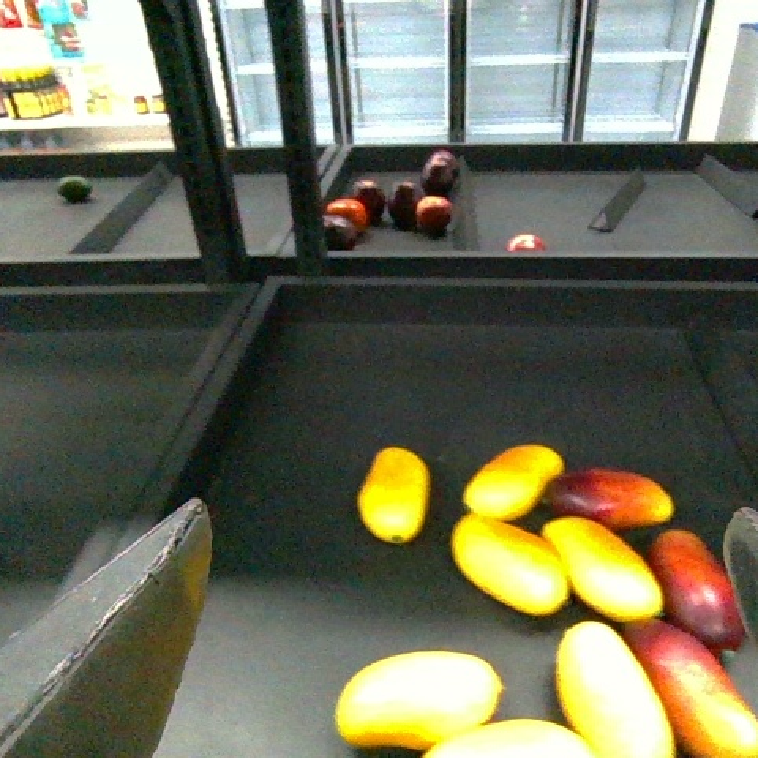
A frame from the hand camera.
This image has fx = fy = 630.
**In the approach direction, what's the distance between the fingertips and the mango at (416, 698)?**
0.195 metres forward.

